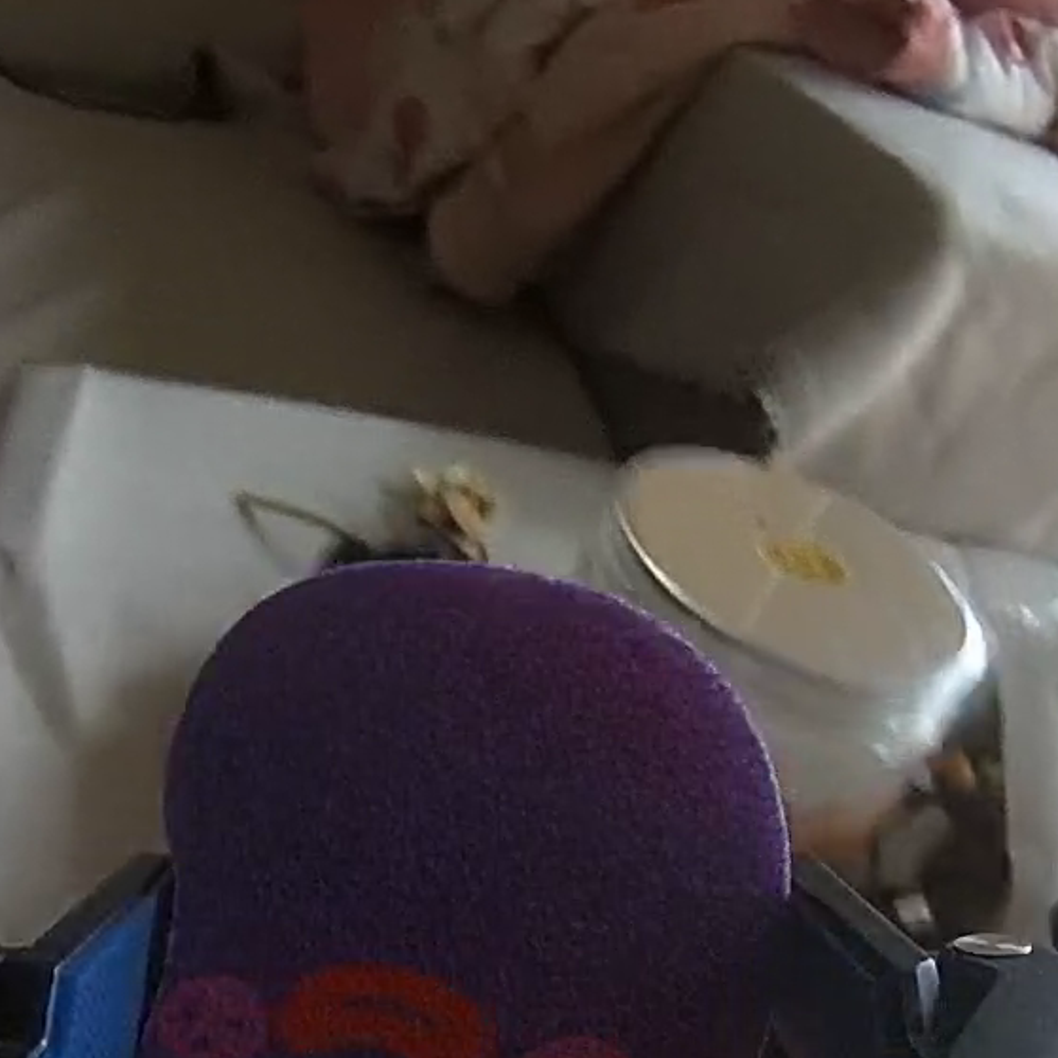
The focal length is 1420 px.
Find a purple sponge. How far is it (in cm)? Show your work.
Pixel: (460, 918)
Edges: (160, 909), (772, 998)
Span in the image = √((772 - 160)² + (998 - 909)²) = 618 px
Actual span ≈ 5.4 cm
Depth = focal length × actual span / span in the image = 1420 × 5.4 / 618 = 12.4 cm
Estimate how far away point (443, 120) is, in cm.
76.2
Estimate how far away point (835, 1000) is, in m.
0.107
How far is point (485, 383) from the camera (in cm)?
69.3
